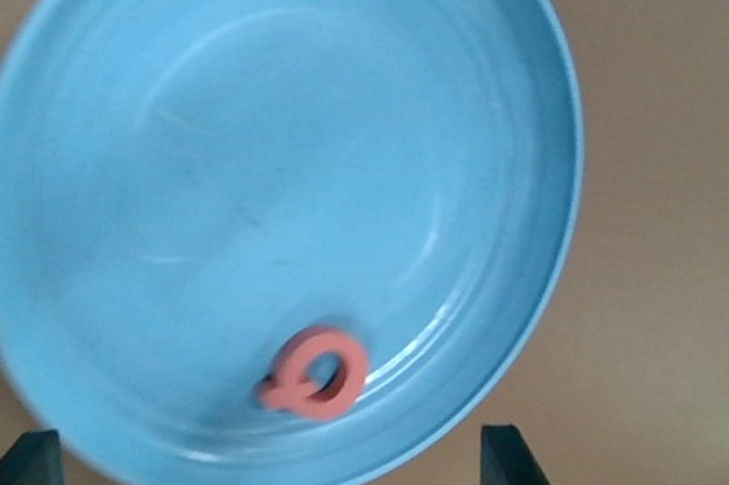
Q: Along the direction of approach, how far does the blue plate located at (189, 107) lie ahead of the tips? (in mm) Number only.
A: 55
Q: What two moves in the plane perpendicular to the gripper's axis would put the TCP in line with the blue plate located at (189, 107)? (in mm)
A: 27 to the left, then 76 up
